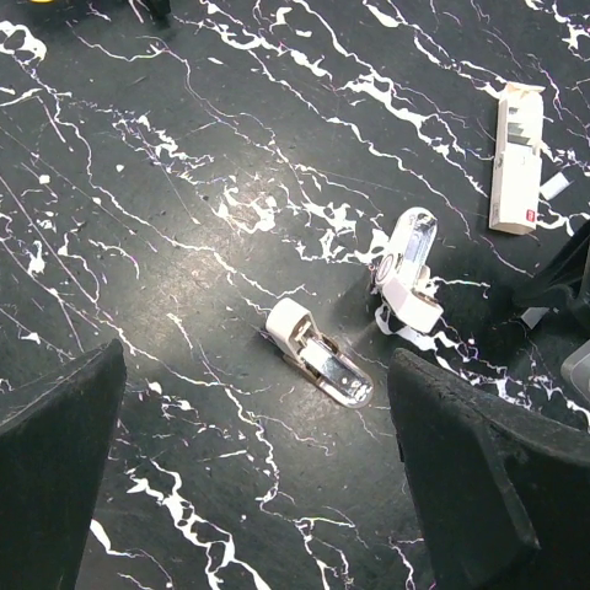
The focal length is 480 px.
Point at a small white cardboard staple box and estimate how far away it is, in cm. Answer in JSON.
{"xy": [520, 110], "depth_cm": 35.8}
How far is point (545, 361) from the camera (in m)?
0.351
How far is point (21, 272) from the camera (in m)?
0.305
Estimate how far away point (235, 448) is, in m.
0.314
